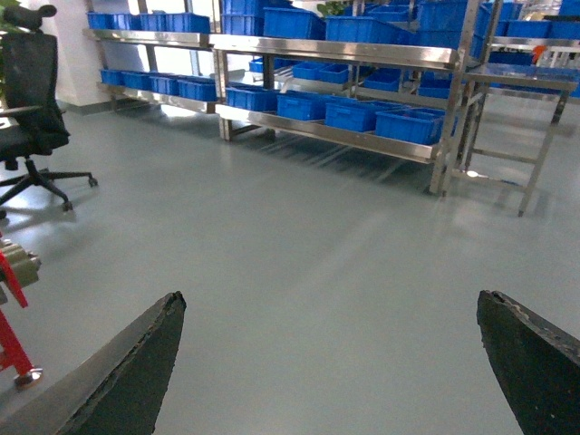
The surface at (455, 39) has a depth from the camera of 2.294 m.
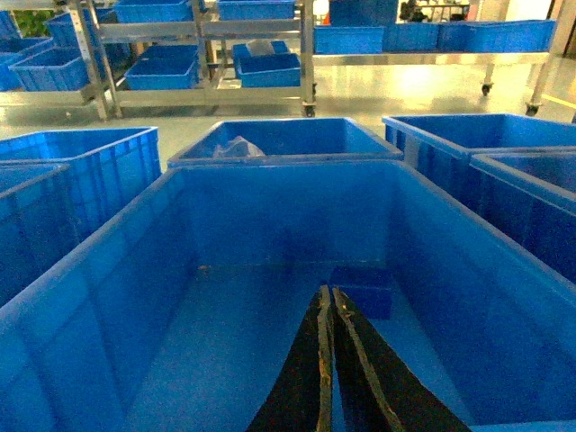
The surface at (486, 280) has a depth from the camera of 0.272 m.
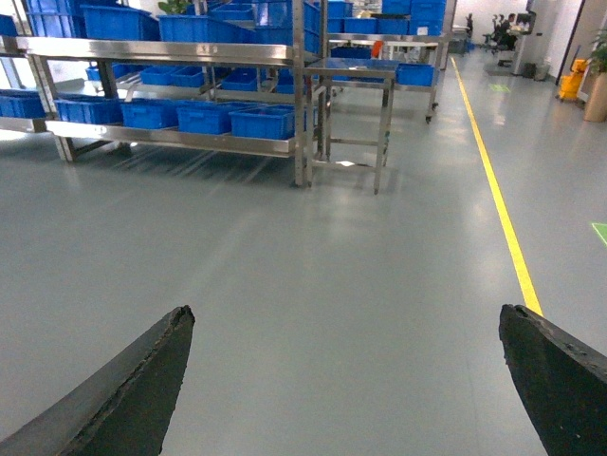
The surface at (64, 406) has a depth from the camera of 0.065 m.
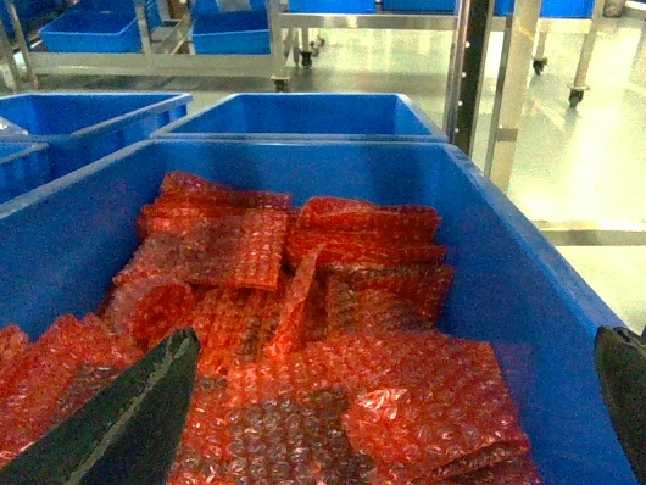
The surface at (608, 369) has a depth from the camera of 0.094 m.
